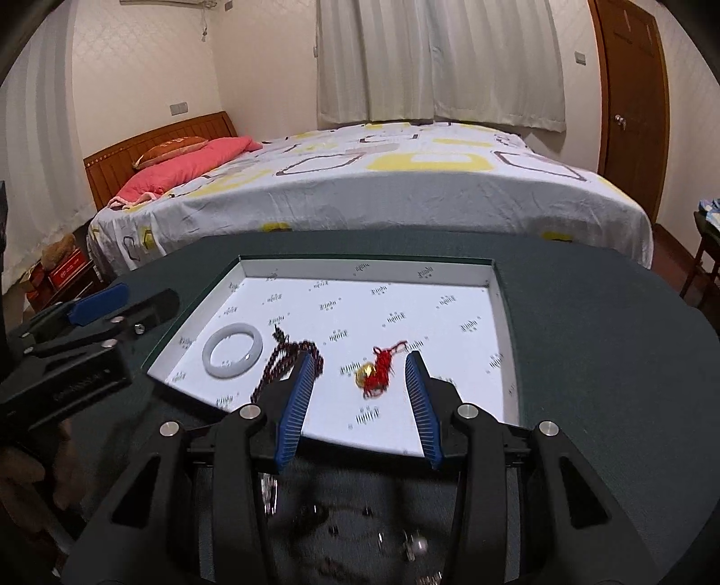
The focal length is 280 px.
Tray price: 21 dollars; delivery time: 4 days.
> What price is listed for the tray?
21 dollars.
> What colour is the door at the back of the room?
The door at the back of the room is brown.
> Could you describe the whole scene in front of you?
I'm looking over a dark table in a bedroom, where a shallow tray with a white patterned lining holds a pale ring, a string of dark beads and a red cord ornament with a gold-coloured piece. More small jewellery-like items lie on the table in front of the tray. Behind the table are a bed with a patterned cover, pale curtains and a wooden door.
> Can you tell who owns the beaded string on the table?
No, I can't tell from the photo who owns the beaded string.
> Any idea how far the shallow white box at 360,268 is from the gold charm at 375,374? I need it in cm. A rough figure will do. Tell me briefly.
It's about 14cm.
